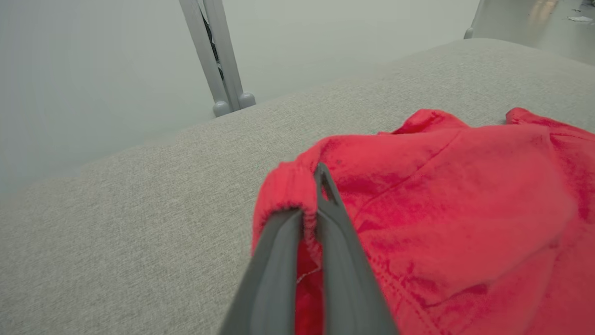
Where along the depth axis is the cushion seen at (133,225), counting from the camera? -> 19.1cm
How far off is pixel (198,99) from whoever took this picture? -> 56.0cm
Tell me the distance between the camera and pixel (110,145). -> 52.2cm
What's the camera depth reading for pixel (175,31)? -> 45.7cm
How far is the cushion seen at (133,225) away from pixel (300,33)? -> 56.4cm
How much distance separates the camera from pixel (300,33)? -> 58.3cm
depth of pixel (288,46) -> 58.6cm
What depth would a depth sensor at the camera report for pixel (40,20)? -> 35.4cm
